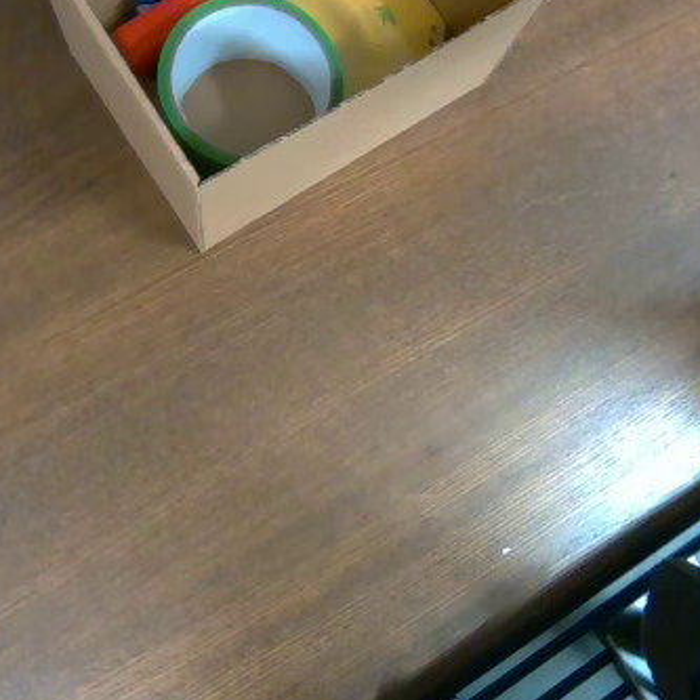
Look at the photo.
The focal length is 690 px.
Question: Seen from in front of a backlit sign showing this photo, does the red marker at (139, 38) appear to the left or right of the green tape roll at (246, 26)?
Answer: left

Question: Is pulling the green tape roll at (246, 26) to the right in the photo a way to move it away from the red marker at (139, 38)?
Answer: yes

